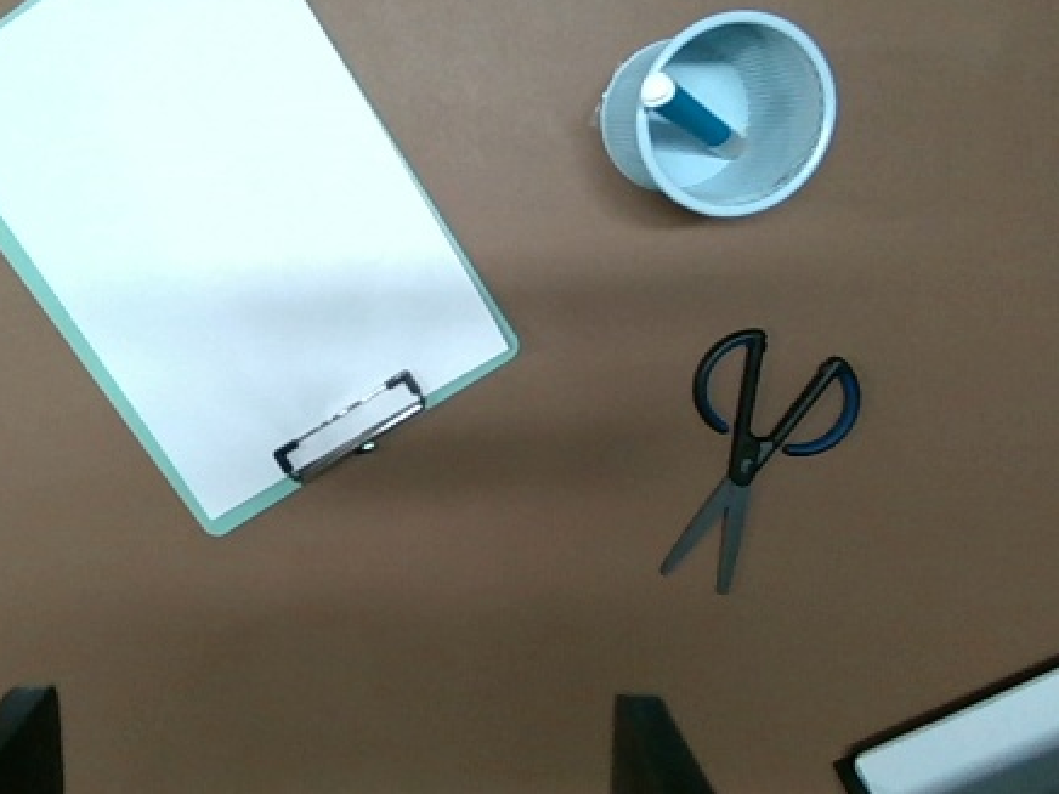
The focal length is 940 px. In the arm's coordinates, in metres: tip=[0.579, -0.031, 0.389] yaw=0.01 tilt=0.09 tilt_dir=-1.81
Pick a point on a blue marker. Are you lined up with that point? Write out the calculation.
Blue marker: pixel (661, 93)
Going straight down, the gripper lands at: (396, 343)
Error right in the picture ≈ 0.118 m
Error up in the picture ≈ 0.127 m
Picture right, in the arm's axes = (cos(yaw), sin(yaw)) = (cos(0.01), sin(0.01)) = (1.000, 0.010)
Picture up, in the arm's axes = (-sin(yaw), cos(yaw)) = (-0.010, 1.000)
Move = error right × picture right + error up × picture up = 0.118 × (1.000, 0.010) + 0.127 × (-0.010, 1.000) = (0.117, 0.128) m
New position = tip + move = (0.579, -0.031) + (0.117, 0.128) = (0.696, 0.097) m
Length of the move = √(0.117² + 0.128²) = 0.173 m
Lined up (within 0.02 m)? 0.173 ≥ 0.02, so no
